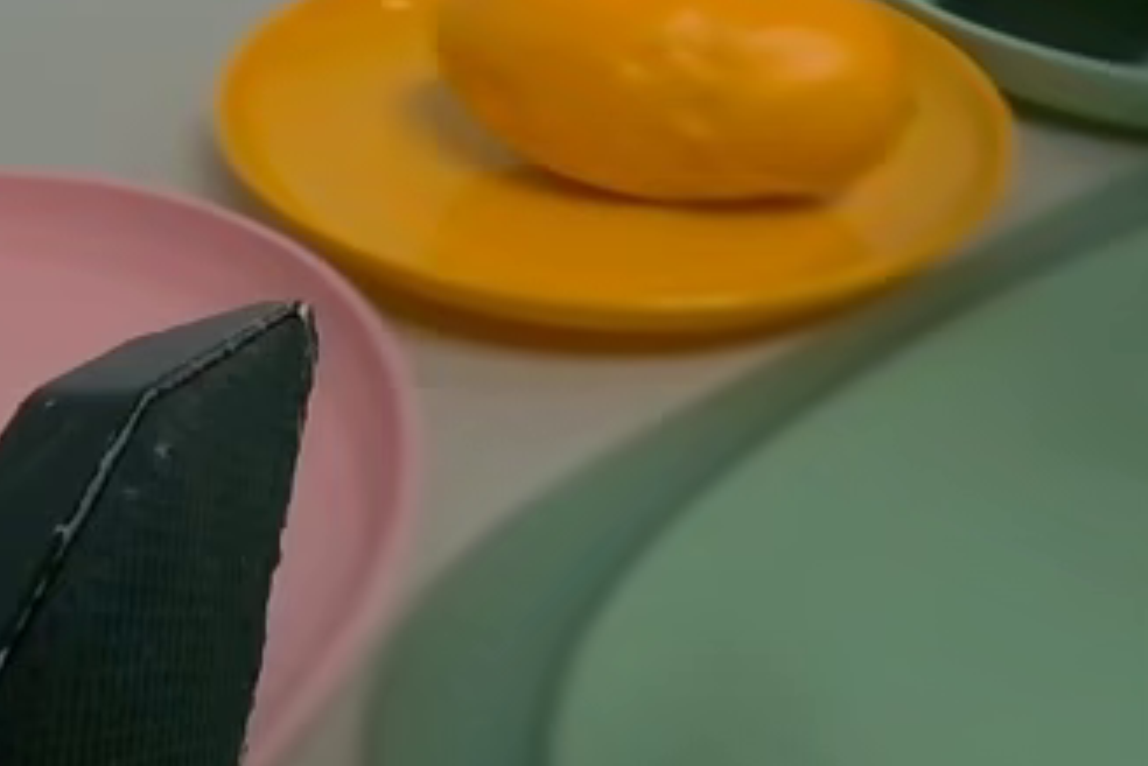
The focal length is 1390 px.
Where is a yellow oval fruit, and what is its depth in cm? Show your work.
Position in the image: (666, 71)
Edges: (440, 46), (907, 98)
Apparent size = √((907 - 440)² + (98 - 46)²) = 470 px
Actual size ≈ 10.7 cm
Depth = focal length × actual size / apparent size = 1390 × 10.7 / 470 = 31.6 cm
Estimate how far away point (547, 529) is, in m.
0.23
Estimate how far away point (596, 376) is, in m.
0.27
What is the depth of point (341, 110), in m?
0.35
